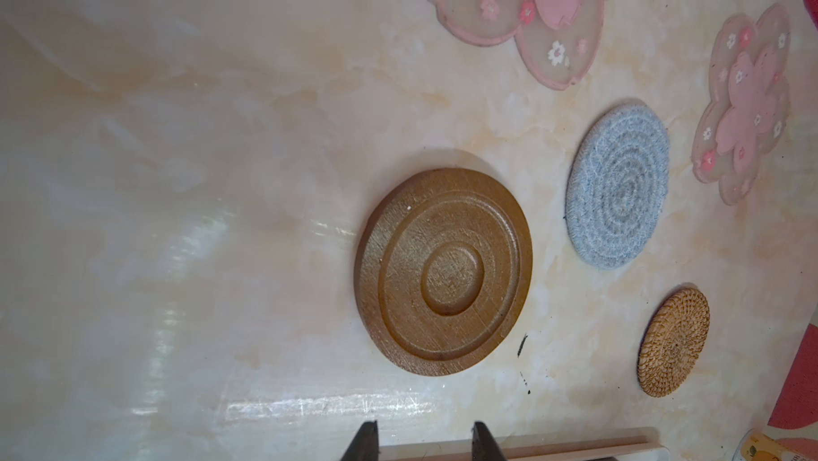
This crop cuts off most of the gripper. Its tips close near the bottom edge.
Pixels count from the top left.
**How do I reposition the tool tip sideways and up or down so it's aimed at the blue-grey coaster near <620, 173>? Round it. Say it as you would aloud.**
Right: six inches and up: two inches

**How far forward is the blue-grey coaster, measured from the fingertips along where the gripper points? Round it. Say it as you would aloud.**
Six inches

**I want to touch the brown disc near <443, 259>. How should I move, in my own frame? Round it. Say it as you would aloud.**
Right: one inch, up: one inch and forward: three inches

